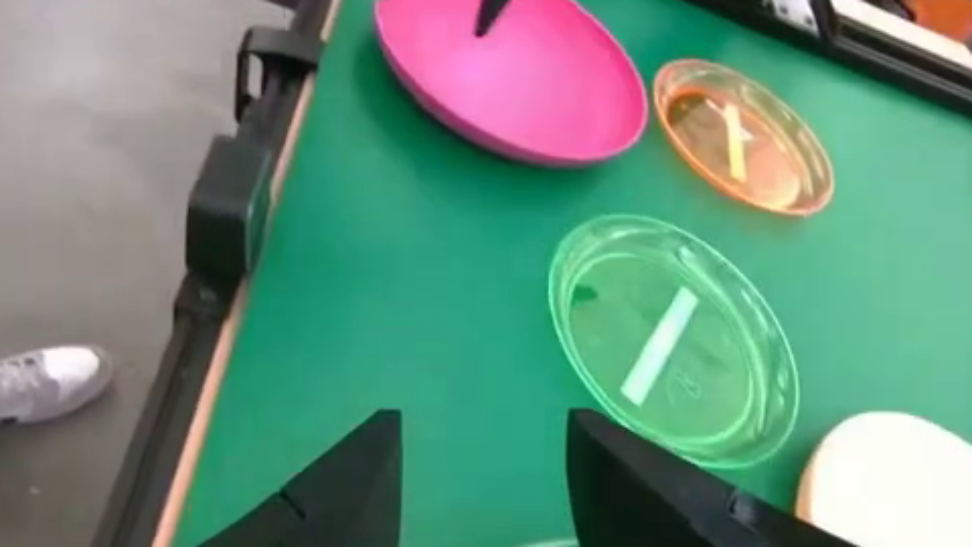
jaw tip to the pink plate at (533, 88) distance - 38.0 centimetres
end effector lateral offset to the small translucent green plate at (673, 341) - right by 13.0 centimetres
depth reading for the small translucent green plate at (673, 341) - 36.4 centimetres
